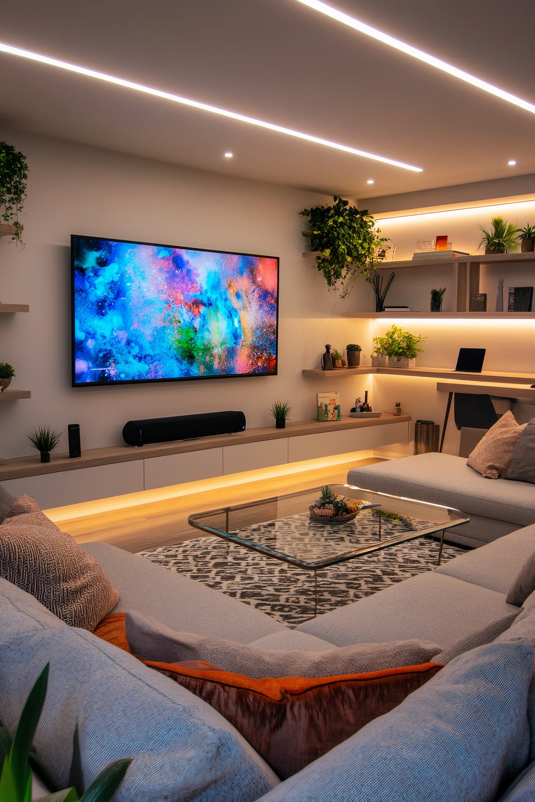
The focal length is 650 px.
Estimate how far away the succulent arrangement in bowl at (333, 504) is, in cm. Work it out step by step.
Edge pixels: (310, 505), (363, 505)
Real size ≈ 26.4 cm
Size in the image = 363 − 310 = 53 px
Depth = focal length × real size ÷ size in the image = 650 × 26.4 ÷ 53 = 323.8 cm
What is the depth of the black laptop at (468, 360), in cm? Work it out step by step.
Edge pixels: (456, 360), (484, 360)
Real size ≈ 25.0 cm
Size in the image = 484 − 456 = 28 px
Depth = focal length × real size ÷ size in the image = 650 × 25.0 ÷ 28 = 580.4 cm
